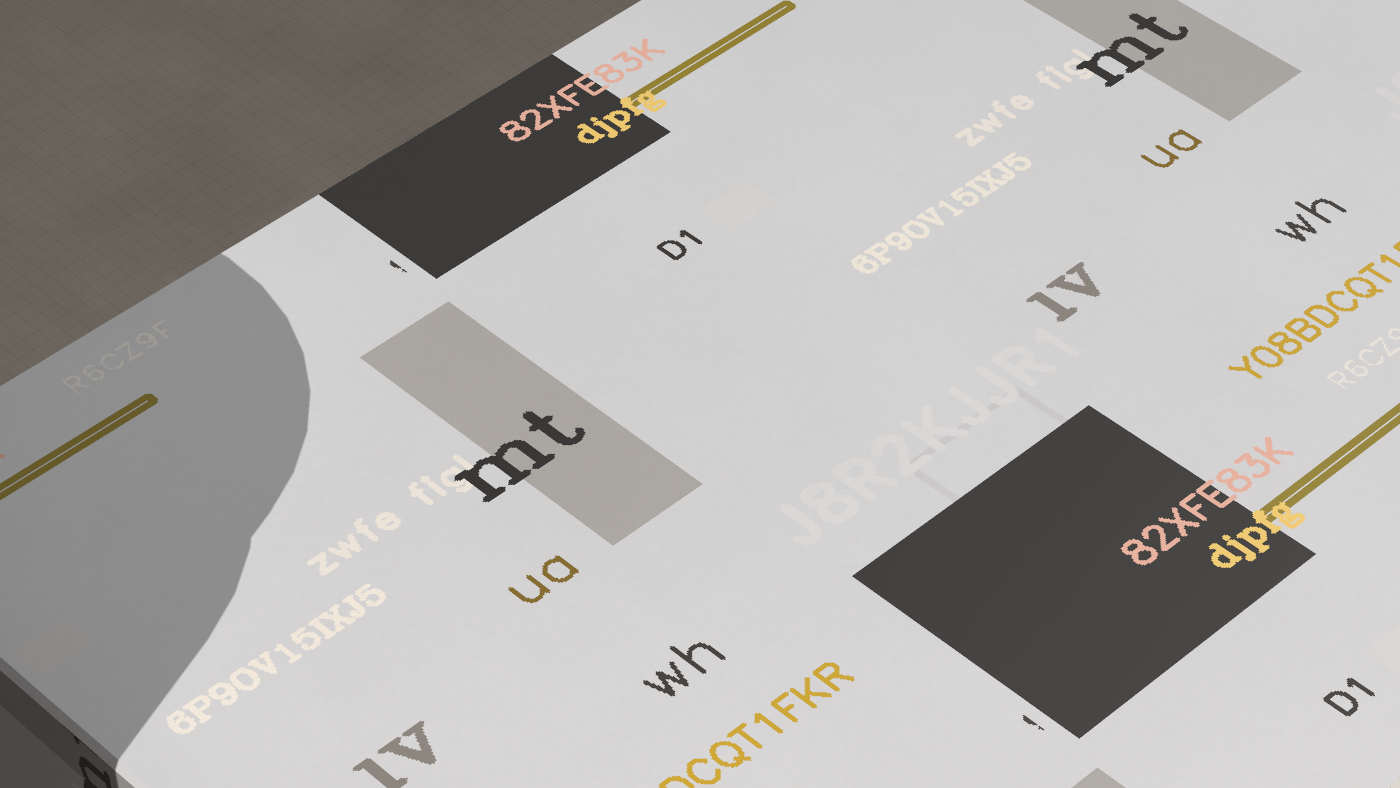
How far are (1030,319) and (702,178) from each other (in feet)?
0.150

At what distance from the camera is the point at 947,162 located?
0.485m

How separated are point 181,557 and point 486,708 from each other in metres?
0.041

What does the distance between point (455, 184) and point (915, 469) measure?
0.240 feet

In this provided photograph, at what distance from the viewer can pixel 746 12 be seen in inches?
19.97

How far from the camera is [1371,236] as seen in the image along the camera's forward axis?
47.3 cm

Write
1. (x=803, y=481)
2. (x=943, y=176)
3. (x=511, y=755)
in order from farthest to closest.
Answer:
1. (x=943, y=176)
2. (x=803, y=481)
3. (x=511, y=755)

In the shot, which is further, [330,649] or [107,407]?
[107,407]

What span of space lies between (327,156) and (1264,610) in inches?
55.73

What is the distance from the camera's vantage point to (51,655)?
430 mm

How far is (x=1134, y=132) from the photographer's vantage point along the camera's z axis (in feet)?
1.601

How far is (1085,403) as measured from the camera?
0.454 metres

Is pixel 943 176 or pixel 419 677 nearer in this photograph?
pixel 419 677

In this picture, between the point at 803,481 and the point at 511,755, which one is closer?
the point at 511,755

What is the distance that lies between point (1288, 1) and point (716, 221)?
8.2 centimetres

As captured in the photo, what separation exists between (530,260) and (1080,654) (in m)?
0.088

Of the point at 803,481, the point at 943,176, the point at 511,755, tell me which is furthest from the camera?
the point at 943,176

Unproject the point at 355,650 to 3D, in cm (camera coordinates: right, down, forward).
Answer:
(-3.7, 2.7, 42.9)

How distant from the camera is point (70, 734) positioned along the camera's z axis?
16.68 inches

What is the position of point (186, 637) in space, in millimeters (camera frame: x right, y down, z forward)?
(-55, 26, 431)

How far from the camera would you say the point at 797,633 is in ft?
1.409

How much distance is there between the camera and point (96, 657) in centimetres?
43.0

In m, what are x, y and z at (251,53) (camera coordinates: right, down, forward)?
(-0.208, -0.158, 1.877)
